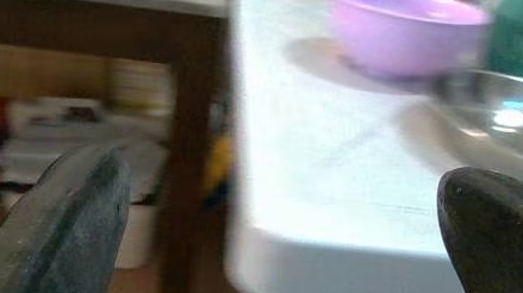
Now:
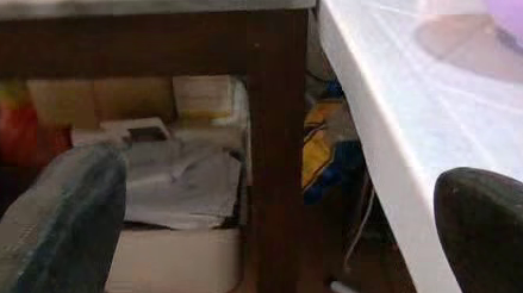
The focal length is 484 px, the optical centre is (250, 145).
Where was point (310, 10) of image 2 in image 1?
[225, 20]
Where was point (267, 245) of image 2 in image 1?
[173, 215]
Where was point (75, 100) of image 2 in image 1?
[17, 73]
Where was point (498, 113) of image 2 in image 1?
[313, 99]
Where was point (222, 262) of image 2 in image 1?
[135, 237]
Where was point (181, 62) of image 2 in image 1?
[117, 46]
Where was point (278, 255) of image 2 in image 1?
[181, 225]
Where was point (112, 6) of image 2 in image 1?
out of view
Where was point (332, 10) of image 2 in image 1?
[238, 21]
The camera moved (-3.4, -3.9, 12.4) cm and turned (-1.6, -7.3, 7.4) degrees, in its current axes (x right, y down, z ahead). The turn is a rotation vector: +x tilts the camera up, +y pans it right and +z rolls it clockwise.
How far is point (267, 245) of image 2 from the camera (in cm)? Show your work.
Match in image 1: (173, 215)
Lens distortion: small
Without the rotation = (173, 215) rotated by (1.6, 7.3, -7.4) degrees = (244, 206)
Parallax in y = 206 - 245 = -39 px
Pixels from centre = 206 - 145 = 61 px
Depth = (focal length * move down - pixels from centre * move ahead) / parallax = (484 * (-3.9) - 61 * 12.4) / (-39) = (-1887.6 - 756.4) / (-39) = -2644 / (-39) = 67.8 cm
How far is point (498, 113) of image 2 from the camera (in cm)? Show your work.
Match in image 1: (313, 99)
Lens distortion: small
Without the rotation = (313, 99) rotated by (1.6, 7.3, -7.4) degrees = (370, 72)
Parallax in x = 370 - 498 = -128 px
Pixels from centre = 370 - 250 = 120 px
Depth = (focal length * move right - pixels from centre * move ahead) / parallax = (484 * (-3.4) - 120 * 12.4) / (-128) = (-1645.6 - 1488) / (-128) = -3133.6 / (-128) = 24.5 cm
